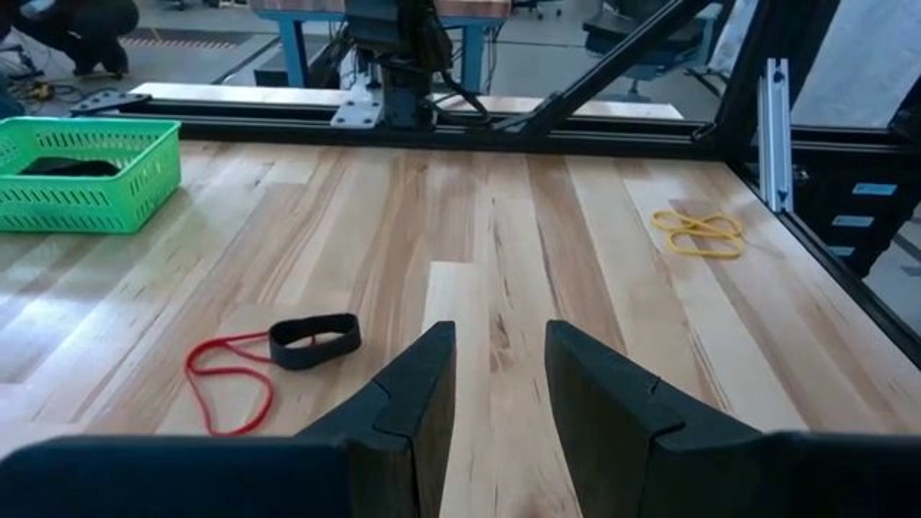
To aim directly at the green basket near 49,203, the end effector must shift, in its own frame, down.
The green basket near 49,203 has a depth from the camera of 35.1 centimeters.
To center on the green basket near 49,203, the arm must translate left.
